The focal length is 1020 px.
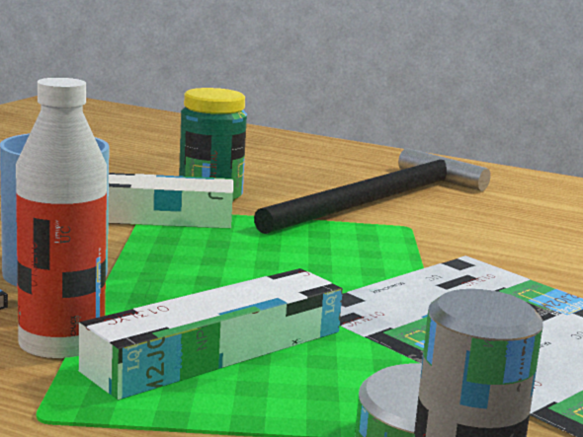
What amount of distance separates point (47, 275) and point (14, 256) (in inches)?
5.66

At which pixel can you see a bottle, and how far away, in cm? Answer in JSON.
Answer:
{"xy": [59, 223], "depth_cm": 65.8}

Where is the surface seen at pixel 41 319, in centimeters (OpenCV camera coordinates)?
(-16.4, 6.6, 67.9)

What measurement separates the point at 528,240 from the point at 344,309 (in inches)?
11.20

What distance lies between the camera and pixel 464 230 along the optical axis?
3.336 ft

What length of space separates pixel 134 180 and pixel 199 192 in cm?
6.6

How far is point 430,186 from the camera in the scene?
116.3 cm

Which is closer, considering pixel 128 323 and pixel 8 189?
pixel 128 323

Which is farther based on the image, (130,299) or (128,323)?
(130,299)

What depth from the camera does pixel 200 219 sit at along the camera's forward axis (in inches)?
37.84

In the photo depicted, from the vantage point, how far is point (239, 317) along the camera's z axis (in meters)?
0.683

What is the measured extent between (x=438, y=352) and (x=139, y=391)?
24.9 cm

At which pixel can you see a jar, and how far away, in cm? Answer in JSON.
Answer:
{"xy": [213, 135], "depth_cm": 101.6}

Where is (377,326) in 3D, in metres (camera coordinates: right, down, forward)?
(0.065, 0.081, 0.769)

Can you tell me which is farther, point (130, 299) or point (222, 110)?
point (222, 110)

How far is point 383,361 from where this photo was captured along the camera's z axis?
71.1cm

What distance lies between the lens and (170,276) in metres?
0.839

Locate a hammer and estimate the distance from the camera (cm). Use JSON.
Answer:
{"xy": [373, 189], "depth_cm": 105.9}

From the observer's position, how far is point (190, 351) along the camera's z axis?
663 mm

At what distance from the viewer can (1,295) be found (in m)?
0.759

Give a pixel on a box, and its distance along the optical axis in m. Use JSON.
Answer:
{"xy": [206, 331], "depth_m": 0.667}
